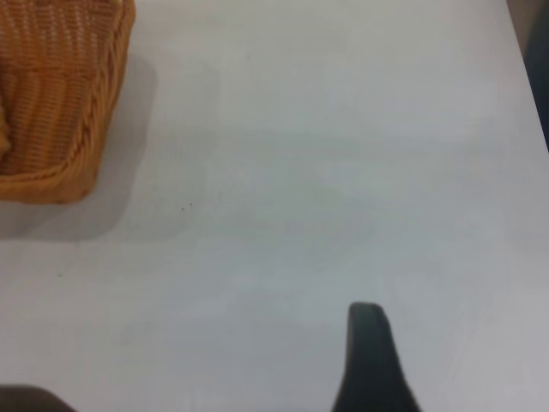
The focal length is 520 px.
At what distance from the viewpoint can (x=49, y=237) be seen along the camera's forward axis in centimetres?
43.7

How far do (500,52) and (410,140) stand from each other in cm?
15.8

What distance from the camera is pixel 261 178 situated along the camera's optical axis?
1.556ft

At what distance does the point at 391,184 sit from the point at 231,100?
0.570 feet

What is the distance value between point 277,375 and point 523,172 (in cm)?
29.8

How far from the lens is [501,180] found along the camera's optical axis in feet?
1.61

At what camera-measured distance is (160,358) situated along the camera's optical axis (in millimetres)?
402

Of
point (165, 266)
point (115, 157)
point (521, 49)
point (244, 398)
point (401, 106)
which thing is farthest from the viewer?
point (521, 49)

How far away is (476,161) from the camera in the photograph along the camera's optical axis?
0.50 metres

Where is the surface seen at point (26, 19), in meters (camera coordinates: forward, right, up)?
(0.465, -0.216, 0.169)

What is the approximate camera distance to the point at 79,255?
43.2 cm

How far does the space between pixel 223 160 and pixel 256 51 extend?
13.3 centimetres

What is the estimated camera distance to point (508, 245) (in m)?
0.46

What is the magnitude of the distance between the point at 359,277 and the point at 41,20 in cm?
35.8

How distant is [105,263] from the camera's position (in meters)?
0.43

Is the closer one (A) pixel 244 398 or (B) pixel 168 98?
(A) pixel 244 398

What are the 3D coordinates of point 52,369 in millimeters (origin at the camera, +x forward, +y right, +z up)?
(394, -163, -120)

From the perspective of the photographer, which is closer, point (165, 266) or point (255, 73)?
point (165, 266)

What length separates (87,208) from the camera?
1.478 feet

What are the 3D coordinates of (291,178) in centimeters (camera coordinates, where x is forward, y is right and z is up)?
(47.6, 1.9, 2.8)

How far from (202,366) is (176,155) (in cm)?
18.9

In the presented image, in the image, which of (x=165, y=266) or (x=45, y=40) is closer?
(x=165, y=266)

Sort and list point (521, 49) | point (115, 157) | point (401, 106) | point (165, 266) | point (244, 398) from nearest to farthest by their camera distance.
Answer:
point (244, 398) < point (165, 266) < point (115, 157) < point (401, 106) < point (521, 49)
